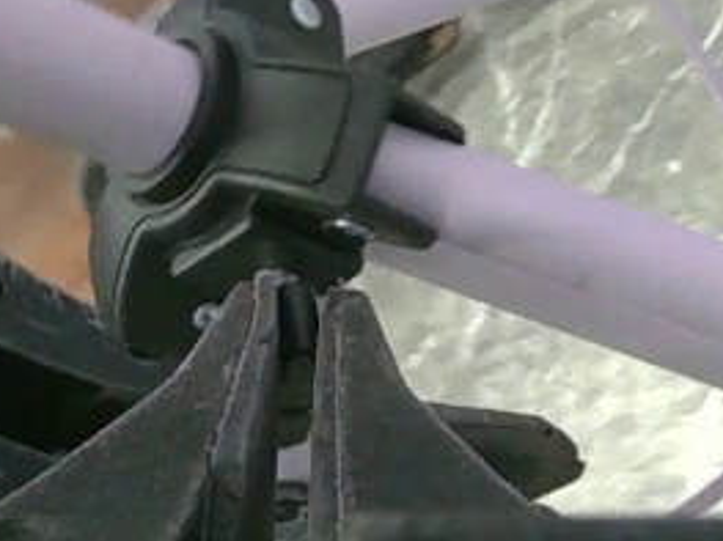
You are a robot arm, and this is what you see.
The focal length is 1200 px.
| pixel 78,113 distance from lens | 15 centimeters. |
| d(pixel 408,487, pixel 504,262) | 8 centimeters. |
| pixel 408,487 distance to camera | 8 centimeters. |
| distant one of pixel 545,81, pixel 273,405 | Pixel 545,81. |
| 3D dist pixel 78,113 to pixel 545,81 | 36 centimeters. |
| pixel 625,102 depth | 45 centimeters. |
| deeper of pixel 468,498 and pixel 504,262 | Pixel 504,262. |
